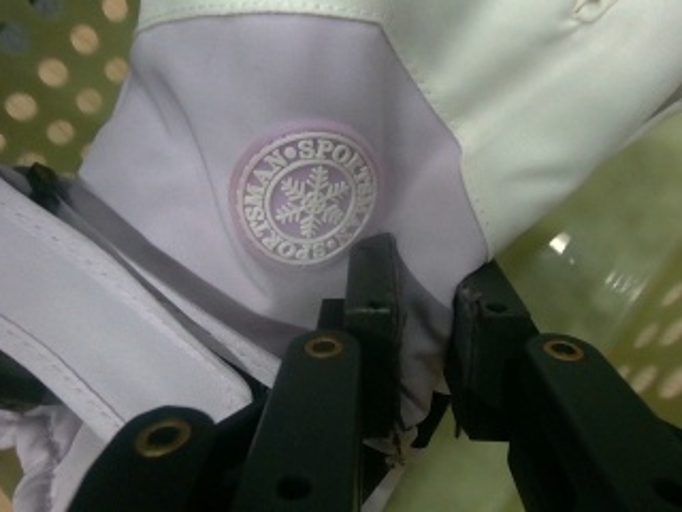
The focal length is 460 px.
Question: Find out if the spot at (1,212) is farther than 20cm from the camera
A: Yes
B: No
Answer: B: No

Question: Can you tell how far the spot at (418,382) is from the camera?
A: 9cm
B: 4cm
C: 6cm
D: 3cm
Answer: A: 9cm

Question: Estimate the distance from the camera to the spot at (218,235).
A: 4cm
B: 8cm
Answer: B: 8cm

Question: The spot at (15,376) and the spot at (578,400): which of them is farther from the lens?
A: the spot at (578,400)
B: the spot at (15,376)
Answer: B: the spot at (15,376)

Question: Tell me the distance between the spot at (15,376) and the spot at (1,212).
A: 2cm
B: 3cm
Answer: B: 3cm

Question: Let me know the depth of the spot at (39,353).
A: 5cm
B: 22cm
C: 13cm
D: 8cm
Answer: D: 8cm

